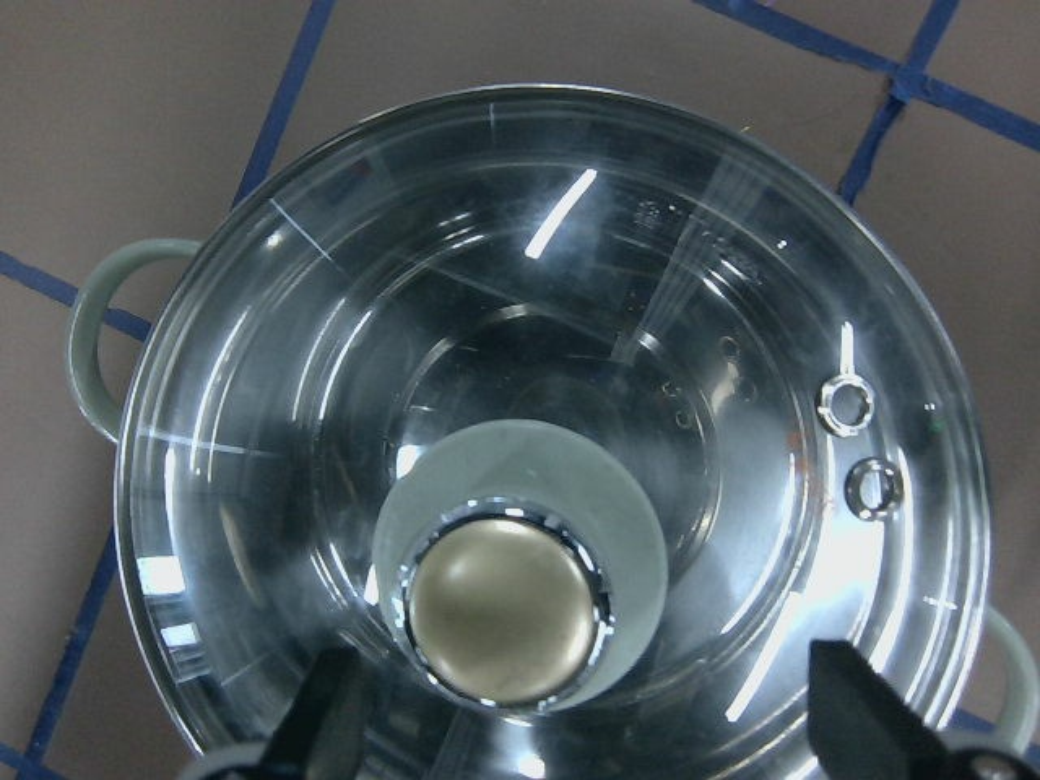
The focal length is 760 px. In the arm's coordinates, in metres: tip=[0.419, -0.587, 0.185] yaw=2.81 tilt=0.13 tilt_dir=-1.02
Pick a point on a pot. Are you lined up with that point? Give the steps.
Pot: at (540, 402)
Where the gripper would land: (578, 662)
Error right in the image ≈ -0.020 m
Error up in the image ≈ 0.048 m
Image right, in the arm's axes = (cos(yaw), sin(yaw)) = (cos(2.81), sin(2.81)) = (-0.946, 0.326)
Image up, in the arm's axes = (-sin(yaw), cos(yaw)) = (-0.326, -0.946)
Move = error right * image right + error up * image up = -0.020 * (-0.946, 0.326) + 0.048 * (-0.326, -0.946) = (0.003, -0.052) m
Goal = tip + move = (0.419, -0.587) + (0.003, -0.052) = (0.422, -0.639) m
Length of the move = sqrt(0.003^2 + (-0.052)^2) = 0.052 m
Lined up (within 0.02 m)? 0.052 >= 0.02, so no
